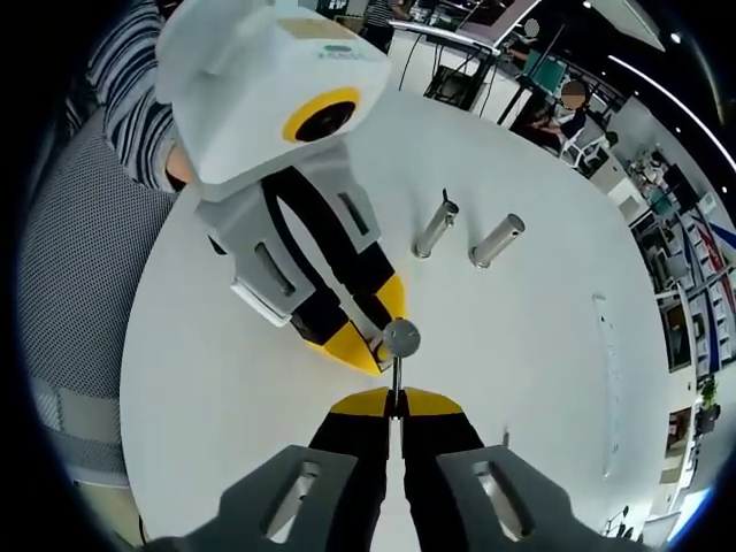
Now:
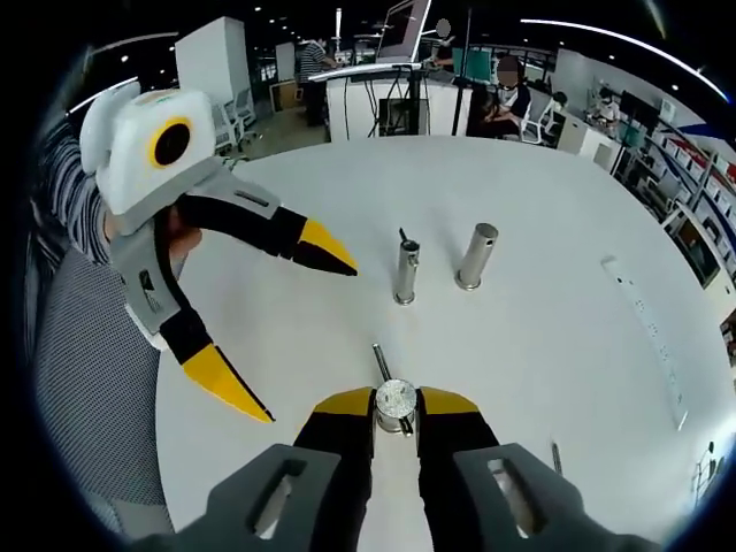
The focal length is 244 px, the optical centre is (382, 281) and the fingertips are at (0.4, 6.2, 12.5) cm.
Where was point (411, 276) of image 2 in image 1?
[437, 234]
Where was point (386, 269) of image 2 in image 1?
[412, 222]
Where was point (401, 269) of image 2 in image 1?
[432, 225]
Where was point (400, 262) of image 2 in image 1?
[434, 219]
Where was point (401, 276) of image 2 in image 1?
[429, 231]
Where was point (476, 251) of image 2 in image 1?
[499, 236]
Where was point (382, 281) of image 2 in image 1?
[405, 229]
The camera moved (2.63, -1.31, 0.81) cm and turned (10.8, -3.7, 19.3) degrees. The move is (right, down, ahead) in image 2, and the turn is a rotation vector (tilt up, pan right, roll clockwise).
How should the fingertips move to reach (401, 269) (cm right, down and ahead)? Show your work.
In image 1: (432, 225)
Lens distortion: small
Corrected for the turn = (432, 225) rotated by (-10.8, 3.7, -19.3) degrees = (433, 255)
Parallax in x = 433 - 401 = 32 px
Pixels from centre = 433 - 382 = 51 px
Depth = (focal length · move right - pixels from centre · move ahead) / parallax = (244 · 2.63 - 51 · 0.81) / 32 = (641.72 - 41.31) / 32 = 600.41 / 32 = 18.8 cm
Right of the camera = (x - centre x) · depth / focal length = (401 - 382) · 18.8 / 244 = 1.5 cm
Down from the camera = (y - centre y) · depth / focal length = (269 - 281) · 18.8 / 244 = -0.9 cm
Offset = (right, down, depth) - fingertips = (1.5, -0.9, 18.8) - (0.4, 6.2, 12.5) = (1.1, -7.1, 6.3) cm
If I closed now, would that point be between the fingertips? no
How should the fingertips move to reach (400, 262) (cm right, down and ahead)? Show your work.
In image 1: (434, 219)
Lens distortion: small
Corrected for the turn = (434, 219) rotated by (-10.8, 3.7, -19.3) degrees = (433, 249)
Parallax in x = 433 - 400 = 33 px
Pixels from centre = 433 - 382 = 51 px
Depth = (focal length · move right - pixels from centre · move ahead) / parallax = (244 · 2.63 - 51 · 0.81) / 33 = (641.72 - 41.31) / 33 = 600.41 / 33 = 18.2 cm
Right of the camera = (x - centre x) · depth / focal length = (400 - 382) · 18.2 / 244 = 1.3 cm
Down from the camera = (y - centre y) · depth / focal length = (262 - 281) · 18.2 / 244 = -1.4 cm
Offset = (right, down, depth) - fingertips = (1.3, -1.4, 18.2) - (0.4, 6.2, 12.5) = (0.9, -7.6, 5.7) cm
If I closed now, would that point be between the fingertips? no
